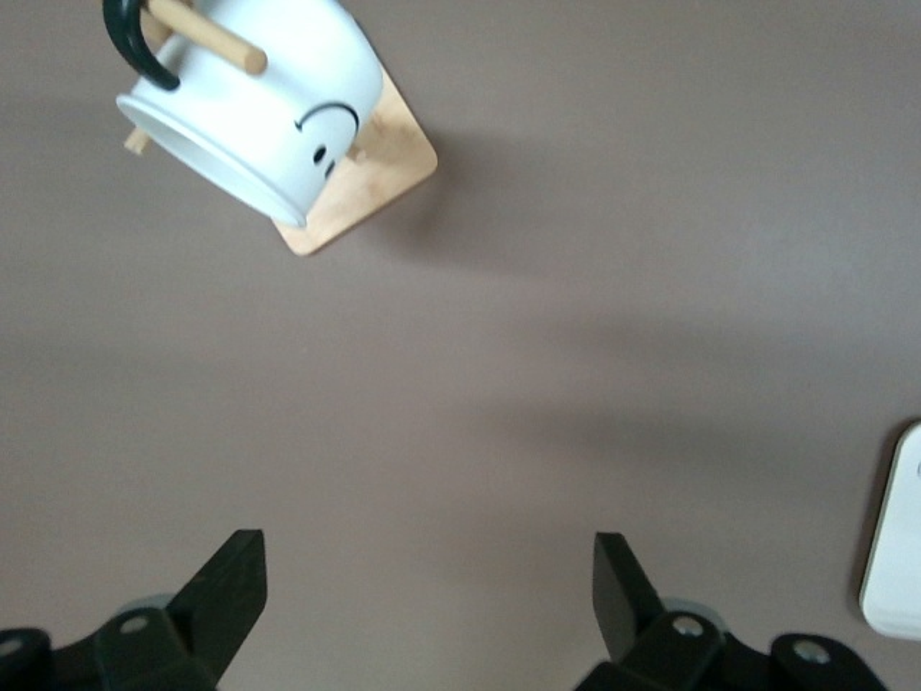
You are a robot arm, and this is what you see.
### How far do I shift left or right to line up with the cup (centimetres)?
7.3 cm to the left

### Given the gripper's current pointing direction, how far ahead of the fingertips is the cup (centimetres)?
around 8.2 cm

### vertical distance from gripper axis to the cup (tool frame) (centimetres)?
14.6 cm up

